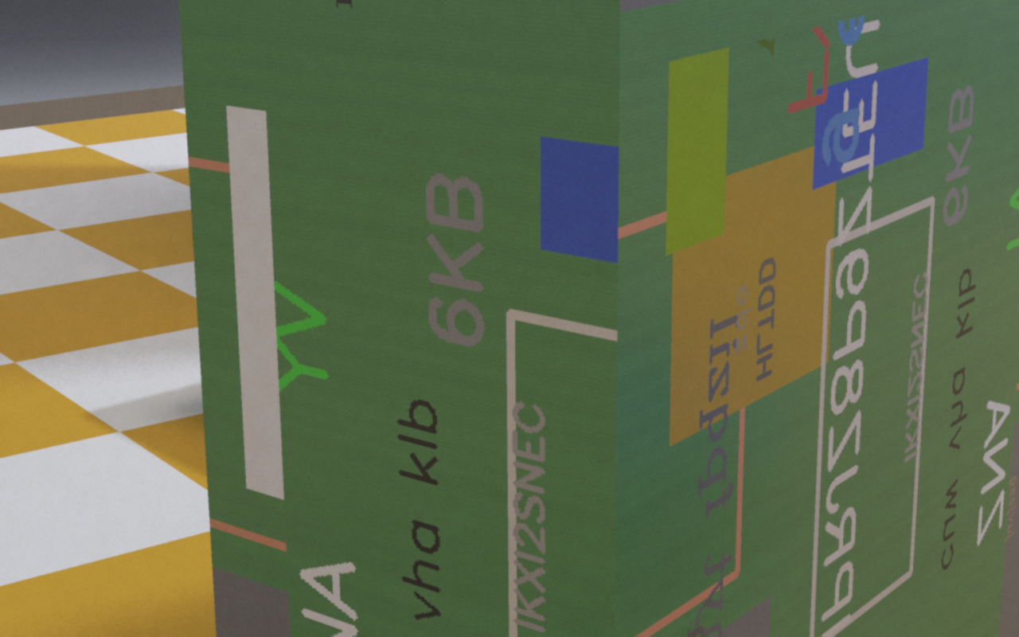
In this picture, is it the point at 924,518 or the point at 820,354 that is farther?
the point at 924,518

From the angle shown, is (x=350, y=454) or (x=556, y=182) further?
(x=350, y=454)

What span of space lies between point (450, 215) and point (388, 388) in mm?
23

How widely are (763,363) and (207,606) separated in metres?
0.136

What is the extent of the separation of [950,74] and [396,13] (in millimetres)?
81

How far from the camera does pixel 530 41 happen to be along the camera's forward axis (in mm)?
177

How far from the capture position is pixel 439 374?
0.638ft

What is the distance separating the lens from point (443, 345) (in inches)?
7.61

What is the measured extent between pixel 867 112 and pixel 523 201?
53 millimetres

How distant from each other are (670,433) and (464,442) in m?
0.022

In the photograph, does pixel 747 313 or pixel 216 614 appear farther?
pixel 216 614

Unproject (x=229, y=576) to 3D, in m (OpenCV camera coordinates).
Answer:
(-0.034, 0.031, 0.223)

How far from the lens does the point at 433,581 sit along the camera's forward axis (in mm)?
202

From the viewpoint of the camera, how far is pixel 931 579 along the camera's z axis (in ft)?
0.835

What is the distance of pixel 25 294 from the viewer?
0.491 meters

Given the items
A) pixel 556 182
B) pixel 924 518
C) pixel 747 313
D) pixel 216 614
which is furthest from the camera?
pixel 924 518

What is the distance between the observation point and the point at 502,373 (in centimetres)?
18.9

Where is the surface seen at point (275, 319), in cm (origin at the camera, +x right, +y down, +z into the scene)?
(-2.6, 0.0, 20.8)

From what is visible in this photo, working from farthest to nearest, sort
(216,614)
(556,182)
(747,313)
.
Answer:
(216,614) > (747,313) > (556,182)

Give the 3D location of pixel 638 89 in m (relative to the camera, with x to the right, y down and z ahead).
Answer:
(0.012, -0.022, 0.175)

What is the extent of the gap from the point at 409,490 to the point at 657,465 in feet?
0.095

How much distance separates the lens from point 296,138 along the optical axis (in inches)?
7.84

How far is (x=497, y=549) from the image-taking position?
0.195 metres
